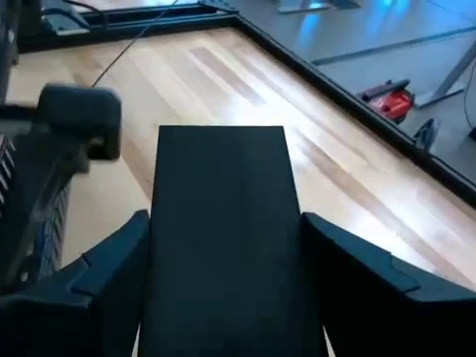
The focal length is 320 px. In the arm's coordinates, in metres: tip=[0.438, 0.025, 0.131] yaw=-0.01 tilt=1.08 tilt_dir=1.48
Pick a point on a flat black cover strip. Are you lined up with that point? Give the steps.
Flat black cover strip: at (225, 228)
Going straight down, the gripper lands at: (238, 231)
Error right in the picture ~ -0.007 m
Error up in the picture ~ -0.006 m
Picture right, in the arm's axes = (cos(yaw), sin(yaw)) = (cos(-0.01), sin(-0.01)) = (1.000, -0.010)
Picture up, in the arm's axes = (-sin(yaw), cos(yaw)) = (0.010, 1.000)
Move = error right * picture right + error up * picture up = -0.007 * (1.000, -0.010) + (-0.006) * (0.010, 1.000) = (-0.007, -0.006) m
Target = tip + move = (0.438, 0.025) + (-0.007, -0.006) = (0.431, 0.019) m
Distance to move = sqrt((-0.007)**2 + (-0.006)**2) = 0.009 m
Lined up (within 0.02 m)? 0.009 < 0.02, so yes
